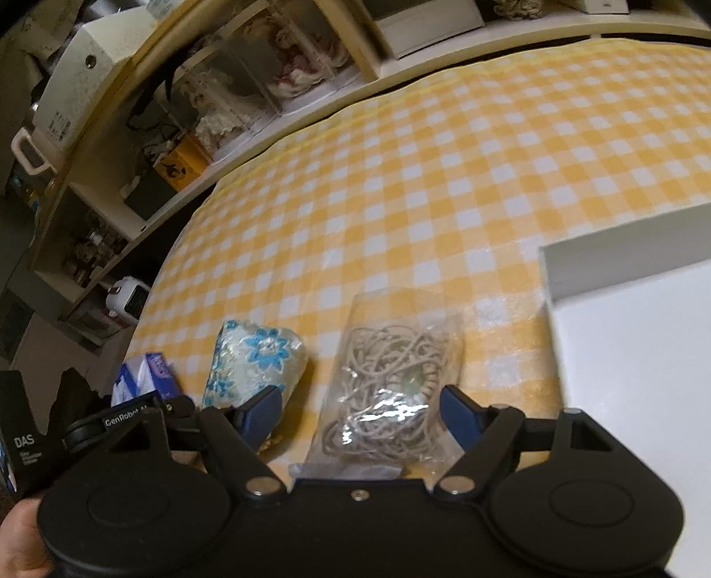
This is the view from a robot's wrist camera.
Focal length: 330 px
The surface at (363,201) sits 30 centimetres from the camera.
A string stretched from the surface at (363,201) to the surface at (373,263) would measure 8 centimetres.
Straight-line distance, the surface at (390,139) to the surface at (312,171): 10 centimetres.
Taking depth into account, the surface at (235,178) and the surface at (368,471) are 50 centimetres apart.
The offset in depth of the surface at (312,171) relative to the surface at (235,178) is -13 centimetres.
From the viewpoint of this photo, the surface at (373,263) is 25 centimetres away.
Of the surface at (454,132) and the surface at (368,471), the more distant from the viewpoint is the surface at (454,132).
